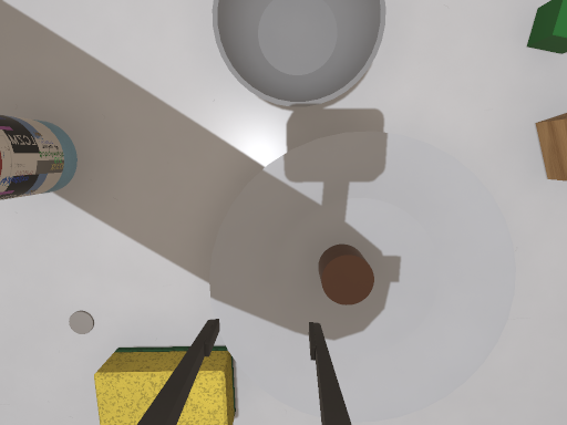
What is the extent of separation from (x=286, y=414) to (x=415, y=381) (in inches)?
4.12

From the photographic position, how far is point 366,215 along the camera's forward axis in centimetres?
24.9

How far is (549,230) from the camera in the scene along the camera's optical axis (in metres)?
0.25

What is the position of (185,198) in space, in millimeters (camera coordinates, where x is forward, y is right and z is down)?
(254, -71, -10)

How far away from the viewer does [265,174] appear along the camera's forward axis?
0.758 feet

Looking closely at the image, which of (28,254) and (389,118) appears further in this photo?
(28,254)

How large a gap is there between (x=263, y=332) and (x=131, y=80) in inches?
7.92

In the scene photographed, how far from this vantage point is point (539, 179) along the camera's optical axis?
24.7 cm

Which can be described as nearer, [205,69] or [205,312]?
[205,69]

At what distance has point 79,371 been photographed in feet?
0.91

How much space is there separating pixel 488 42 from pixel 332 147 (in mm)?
126

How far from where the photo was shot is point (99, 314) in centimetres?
27.0

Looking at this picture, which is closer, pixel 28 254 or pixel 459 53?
pixel 459 53

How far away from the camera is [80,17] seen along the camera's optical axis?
0.23 meters

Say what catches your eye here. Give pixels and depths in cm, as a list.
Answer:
- cylinder (346, 275): 22.8 cm
- coin (81, 322): 26.9 cm
- bowl (298, 45): 23.2 cm
- sponge (148, 373): 24.0 cm
- block (550, 28): 21.2 cm

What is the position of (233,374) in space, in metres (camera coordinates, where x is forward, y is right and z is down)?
(0.272, -0.039, 0.126)

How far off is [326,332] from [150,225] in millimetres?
153

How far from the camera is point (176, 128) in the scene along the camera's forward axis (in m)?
0.25
